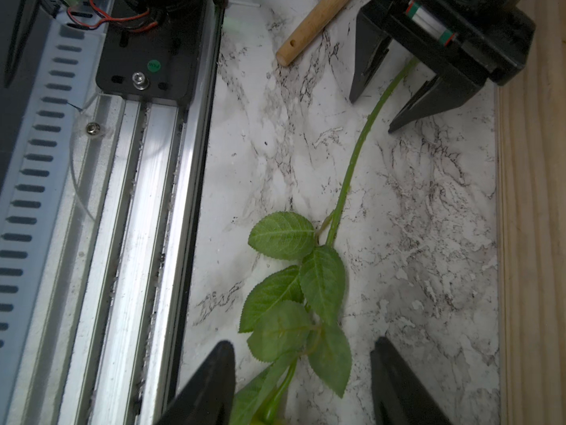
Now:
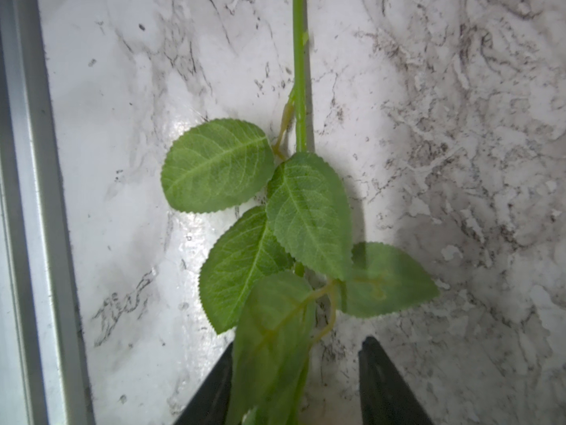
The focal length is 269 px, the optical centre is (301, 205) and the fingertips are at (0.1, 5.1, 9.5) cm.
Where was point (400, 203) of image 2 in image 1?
[392, 270]
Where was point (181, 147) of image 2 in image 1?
[271, 218]
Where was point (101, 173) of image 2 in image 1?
[224, 216]
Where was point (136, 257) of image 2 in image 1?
[233, 271]
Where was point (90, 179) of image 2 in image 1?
[216, 218]
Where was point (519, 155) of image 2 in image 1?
[456, 255]
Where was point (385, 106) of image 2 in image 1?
[389, 214]
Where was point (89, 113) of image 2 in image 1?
[225, 181]
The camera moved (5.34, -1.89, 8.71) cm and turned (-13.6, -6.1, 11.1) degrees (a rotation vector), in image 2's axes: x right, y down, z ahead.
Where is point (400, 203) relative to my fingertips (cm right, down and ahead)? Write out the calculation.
Same point in image 1: (392, 270)
Lens distortion: small
Corrected for the turn = (392, 270) rotated by (13.6, 6.1, -11.1) degrees = (428, 185)
Disparity in x = 428 - 400 = 28 px
Pixels from centre = 428 - 301 = 127 px
Depth = (focal length * move right - pixels from centre * move ahead) / disparity = (269 * 5.34 - 127 * 8.71) / 28 = (1436.46 - 1106.17) / 28 = 330.29 / 28 = 11.8 cm
Right of the camera = (x - centre x) * depth / focal length = (400 - 301) * 11.8 / 269 = 4.3 cm
Down from the camera = (y - centre y) * depth / focal length = (203 - 205) * 11.8 / 269 = -0.1 cm
From the fingertips = (right, down, depth) - fingertips = (4.3, -0.1, 11.8) - (0.1, 5.1, 9.5) = (4.2, -5.2, 2.3) cm
Is that point where the fingertips would close? no
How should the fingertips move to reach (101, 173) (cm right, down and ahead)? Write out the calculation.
Same point in image 1: (224, 216)
Lens distortion: small
Corrected for the turn = (224, 216) rotated by (13.6, 6.1, -11.1) degrees = (251, 164)
Disparity in x = 251 - 101 = 150 px
Pixels from centre = 251 - 301 = -50 px
Depth = (focal length * move right - pixels from centre * move ahead) / disparity = (269 * 5.34 - (-50) * 8.71) / 150 = (1436.46 - (-435.5)) / 150 = 1871.96 / 150 = 12.5 cm
Right of the camera = (x - centre x) * depth / focal length = (101 - 301) * 12.5 / 269 = -9.3 cm
Down from the camera = (y - centre y) * depth / focal length = (173 - 205) * 12.5 / 269 = -1.5 cm
From the fingertips = (right, down, depth) - fingertips = (-9.3, -1.5, 12.5) - (0.1, 5.1, 9.5) = (-9.4, -6.6, 3.0) cm
Is that point where the fingertips would close? no
